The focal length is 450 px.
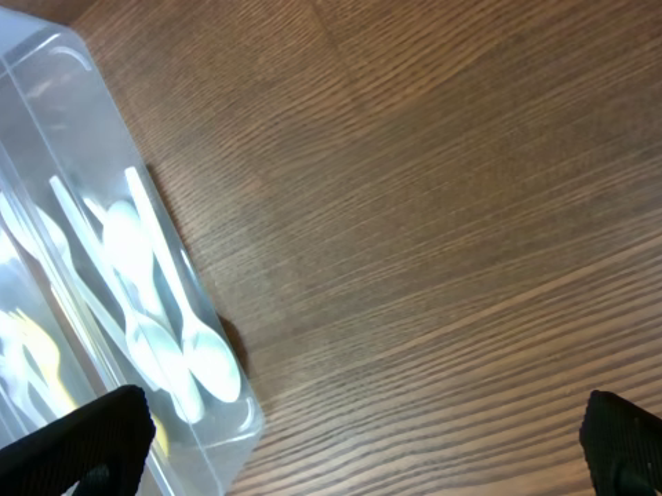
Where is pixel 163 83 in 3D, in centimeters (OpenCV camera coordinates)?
(-10.0, -9.9, 27.6)

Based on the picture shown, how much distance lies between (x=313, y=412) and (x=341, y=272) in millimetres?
101

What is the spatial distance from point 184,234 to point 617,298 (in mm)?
258

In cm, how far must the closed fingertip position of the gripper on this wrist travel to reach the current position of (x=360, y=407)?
20.4

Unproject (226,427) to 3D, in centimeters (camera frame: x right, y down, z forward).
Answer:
(-7.3, 12.8, 32.5)

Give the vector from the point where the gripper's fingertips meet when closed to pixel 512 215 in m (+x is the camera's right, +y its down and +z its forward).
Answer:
(0.089, -0.052, 0.135)

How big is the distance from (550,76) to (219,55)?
0.589 ft

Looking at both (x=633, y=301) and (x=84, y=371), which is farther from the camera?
(x=84, y=371)

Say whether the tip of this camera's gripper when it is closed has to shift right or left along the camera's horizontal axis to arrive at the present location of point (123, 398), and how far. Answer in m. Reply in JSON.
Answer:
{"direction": "left", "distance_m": 0.047}

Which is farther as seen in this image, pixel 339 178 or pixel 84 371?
pixel 84 371

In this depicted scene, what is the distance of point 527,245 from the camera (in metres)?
0.230

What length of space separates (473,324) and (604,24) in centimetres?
16.4

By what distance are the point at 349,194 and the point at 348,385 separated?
0.121 meters

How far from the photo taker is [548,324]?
23.7cm

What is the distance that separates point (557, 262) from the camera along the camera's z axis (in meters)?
0.227

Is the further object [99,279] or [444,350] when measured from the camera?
[99,279]

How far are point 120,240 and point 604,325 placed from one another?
30.2cm

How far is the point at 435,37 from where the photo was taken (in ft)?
0.725

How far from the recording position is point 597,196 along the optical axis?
214 millimetres

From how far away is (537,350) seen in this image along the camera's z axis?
24.2 cm

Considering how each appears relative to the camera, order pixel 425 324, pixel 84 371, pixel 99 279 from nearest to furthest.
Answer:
pixel 425 324 → pixel 99 279 → pixel 84 371

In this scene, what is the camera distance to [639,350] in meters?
0.224

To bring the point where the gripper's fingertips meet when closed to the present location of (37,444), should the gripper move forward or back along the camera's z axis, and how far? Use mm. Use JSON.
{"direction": "back", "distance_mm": 25}

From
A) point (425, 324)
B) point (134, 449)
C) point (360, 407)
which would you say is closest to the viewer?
point (134, 449)

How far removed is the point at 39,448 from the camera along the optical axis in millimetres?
69

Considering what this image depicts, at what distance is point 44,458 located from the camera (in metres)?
0.069

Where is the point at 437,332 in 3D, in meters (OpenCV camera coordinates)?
(0.063, 0.050, 0.258)
